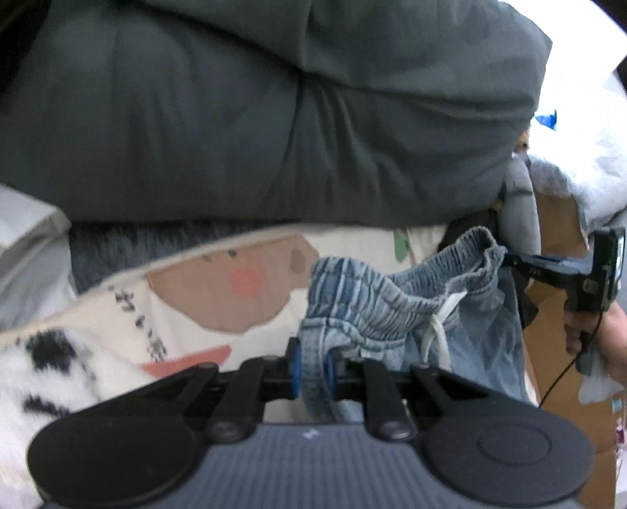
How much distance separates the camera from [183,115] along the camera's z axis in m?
0.175

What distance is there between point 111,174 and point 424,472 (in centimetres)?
24.8

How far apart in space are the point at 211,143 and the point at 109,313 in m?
0.157

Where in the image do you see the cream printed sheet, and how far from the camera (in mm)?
(204, 297), 241 mm

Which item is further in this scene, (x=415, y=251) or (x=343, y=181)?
(x=415, y=251)

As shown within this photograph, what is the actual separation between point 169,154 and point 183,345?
0.149m

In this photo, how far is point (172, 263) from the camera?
9.64 inches

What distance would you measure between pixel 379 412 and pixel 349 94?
239 mm

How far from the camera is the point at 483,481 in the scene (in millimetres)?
37

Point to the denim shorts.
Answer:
(376, 305)

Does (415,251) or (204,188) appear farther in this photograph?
(415,251)

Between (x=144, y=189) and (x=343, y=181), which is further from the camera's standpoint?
(x=343, y=181)

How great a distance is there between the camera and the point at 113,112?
0.470 feet

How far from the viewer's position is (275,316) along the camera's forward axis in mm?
264

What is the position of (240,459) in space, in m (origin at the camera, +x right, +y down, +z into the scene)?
(-0.014, 0.037, 0.049)

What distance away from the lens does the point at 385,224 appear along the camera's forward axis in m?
0.384

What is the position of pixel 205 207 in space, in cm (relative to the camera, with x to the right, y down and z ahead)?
(-9.5, -6.2, 25.3)

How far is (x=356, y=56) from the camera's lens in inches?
7.14

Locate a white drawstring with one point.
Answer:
(438, 333)

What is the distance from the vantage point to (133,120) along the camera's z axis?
6.18 inches
